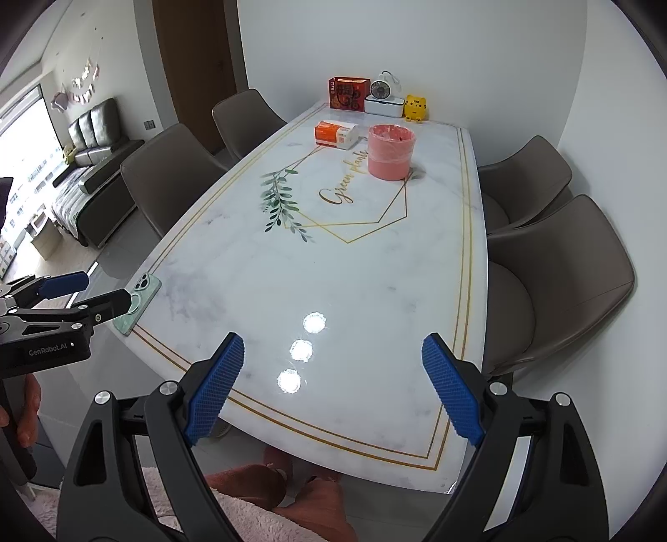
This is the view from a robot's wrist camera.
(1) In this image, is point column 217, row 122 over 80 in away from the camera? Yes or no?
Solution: no
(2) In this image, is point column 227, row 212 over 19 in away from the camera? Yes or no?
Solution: yes
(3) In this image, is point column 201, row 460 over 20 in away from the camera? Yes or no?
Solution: yes
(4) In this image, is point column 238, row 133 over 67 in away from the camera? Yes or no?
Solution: no
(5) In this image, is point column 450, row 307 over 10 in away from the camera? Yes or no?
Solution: yes
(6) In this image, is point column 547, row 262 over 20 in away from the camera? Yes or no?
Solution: yes
